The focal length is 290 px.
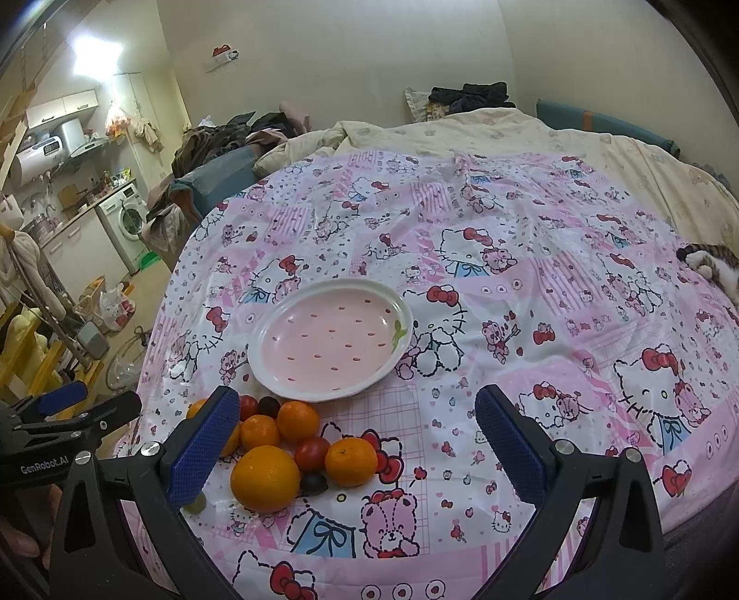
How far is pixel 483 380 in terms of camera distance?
0.259 metres

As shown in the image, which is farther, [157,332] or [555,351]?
[157,332]

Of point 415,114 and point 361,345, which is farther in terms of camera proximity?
point 415,114

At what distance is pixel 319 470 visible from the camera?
21.9 cm

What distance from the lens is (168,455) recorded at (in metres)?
0.063

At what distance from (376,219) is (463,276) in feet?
0.801

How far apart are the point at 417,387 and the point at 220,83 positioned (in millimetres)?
1876

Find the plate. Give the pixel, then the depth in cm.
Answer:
(277, 379), 29.8 cm

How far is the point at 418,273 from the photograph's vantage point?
396 mm

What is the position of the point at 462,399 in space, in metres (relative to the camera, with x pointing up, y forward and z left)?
(-0.087, 0.246, -0.097)

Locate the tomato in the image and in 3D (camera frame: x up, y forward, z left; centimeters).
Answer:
(312, 453), at (-12.8, 22.5, 4.0)

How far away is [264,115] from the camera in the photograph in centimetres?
119.1

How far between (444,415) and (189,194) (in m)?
0.628

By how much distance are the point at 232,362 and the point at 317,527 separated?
23.4cm

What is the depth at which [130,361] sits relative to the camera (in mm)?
1142

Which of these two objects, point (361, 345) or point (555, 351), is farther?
point (361, 345)

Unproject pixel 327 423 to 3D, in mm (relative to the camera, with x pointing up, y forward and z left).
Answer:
(-114, 265, 31)

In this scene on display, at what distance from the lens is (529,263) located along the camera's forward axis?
33.9 cm

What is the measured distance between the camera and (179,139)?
247.3 centimetres
